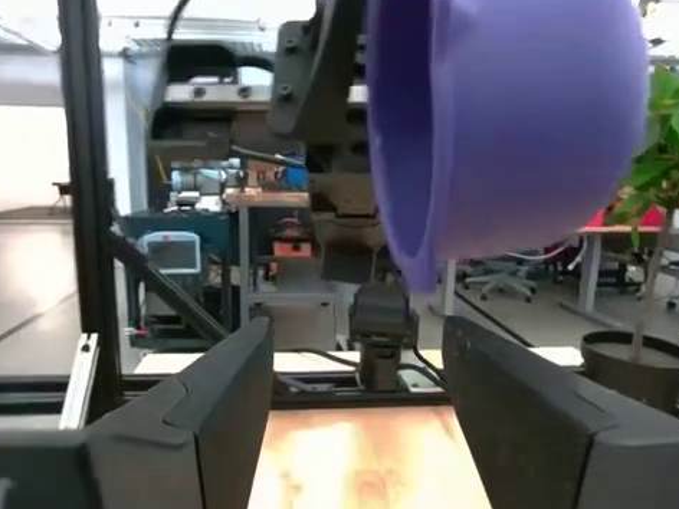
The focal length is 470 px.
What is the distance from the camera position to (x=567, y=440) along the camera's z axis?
0.064m

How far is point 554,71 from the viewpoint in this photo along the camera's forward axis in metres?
0.086

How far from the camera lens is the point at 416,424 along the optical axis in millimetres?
562

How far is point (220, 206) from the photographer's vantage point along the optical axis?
2560mm

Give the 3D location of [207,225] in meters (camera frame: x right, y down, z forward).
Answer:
(-0.712, -0.159, 2.484)

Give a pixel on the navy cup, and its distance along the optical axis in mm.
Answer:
[511, 124], 88 mm

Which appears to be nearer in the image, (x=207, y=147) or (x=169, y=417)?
(x=169, y=417)

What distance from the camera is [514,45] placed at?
85 millimetres

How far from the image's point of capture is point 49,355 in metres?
2.586

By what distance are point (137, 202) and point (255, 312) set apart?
216.2cm

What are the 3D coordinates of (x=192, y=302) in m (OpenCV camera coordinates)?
(-0.180, 0.059, 0.559)

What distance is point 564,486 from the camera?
0.065 metres

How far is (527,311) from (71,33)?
11.907 feet

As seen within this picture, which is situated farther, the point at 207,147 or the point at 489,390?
the point at 207,147

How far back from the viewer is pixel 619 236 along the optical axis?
11.652 feet

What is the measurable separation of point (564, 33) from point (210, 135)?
0.160 metres

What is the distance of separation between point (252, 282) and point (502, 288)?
7.493 feet
